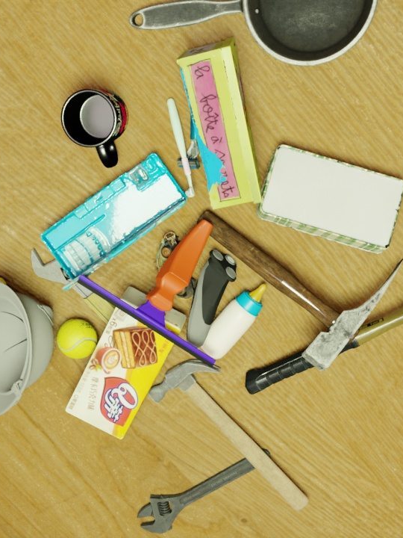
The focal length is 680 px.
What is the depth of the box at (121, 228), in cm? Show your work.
Edges: (56, 260), (172, 175)
Actual size ~ 21.8 cm
Size in the image = sqrt((172 - 56)**2 + (260 - 175)**2) = 144 px
Depth = focal length * actual size / size in the image = 680 * 21.8 / 144 = 102.9 cm
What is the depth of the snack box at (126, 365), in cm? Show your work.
Edges: (143, 324), (88, 424)
Actual size ~ 18.6 cm
Size in the image = sqrt((143 - 88)**2 + (424 - 324)**2) = 114 px
Depth = focal length * actual size / size in the image = 680 * 18.6 / 114 = 110.9 cm
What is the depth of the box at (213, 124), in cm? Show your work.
Edges: (204, 46), (236, 204)
Actual size ~ 23.2 cm
Size in the image = sqrt((236 - 204)**2 + (204 - 46)**2) = 161 px
Depth = focal length * actual size / size in the image = 680 * 23.2 / 161 = 98.0 cm
